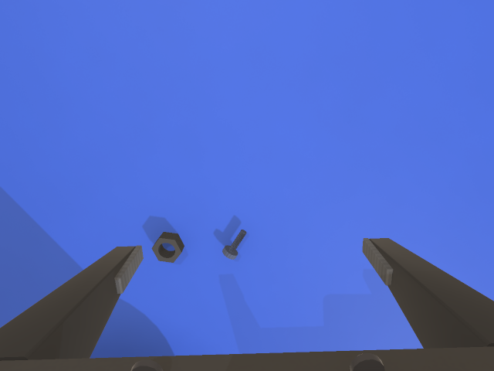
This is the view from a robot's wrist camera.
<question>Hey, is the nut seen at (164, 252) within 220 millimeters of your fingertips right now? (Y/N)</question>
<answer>Y</answer>
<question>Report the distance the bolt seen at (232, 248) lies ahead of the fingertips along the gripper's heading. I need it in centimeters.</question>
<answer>8.0 centimeters ahead.</answer>
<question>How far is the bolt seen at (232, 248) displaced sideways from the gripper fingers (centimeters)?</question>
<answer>Something like 1.0 centimeters left.</answer>
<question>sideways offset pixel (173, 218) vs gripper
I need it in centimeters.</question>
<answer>Approximately 4.7 centimeters left.</answer>
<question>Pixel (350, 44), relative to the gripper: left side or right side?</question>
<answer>The answer is right.</answer>
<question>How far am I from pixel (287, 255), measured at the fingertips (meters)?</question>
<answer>roughly 0.101 meters</answer>
